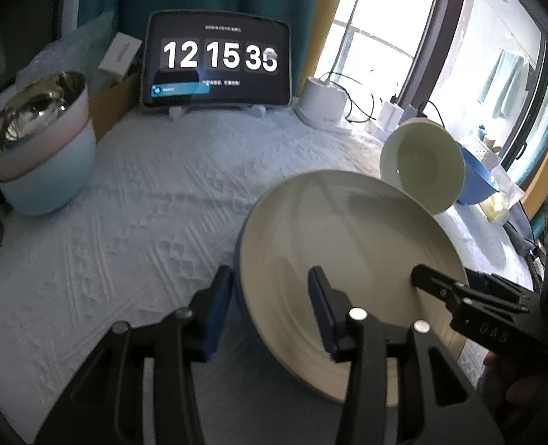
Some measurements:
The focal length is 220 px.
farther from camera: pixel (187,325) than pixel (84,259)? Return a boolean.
False
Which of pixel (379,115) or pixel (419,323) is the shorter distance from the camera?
Pixel (419,323).
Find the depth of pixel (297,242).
Approximately 0.156 metres.
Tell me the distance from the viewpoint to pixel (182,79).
Approximately 0.252 metres.
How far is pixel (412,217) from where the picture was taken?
Approximately 0.186 metres.
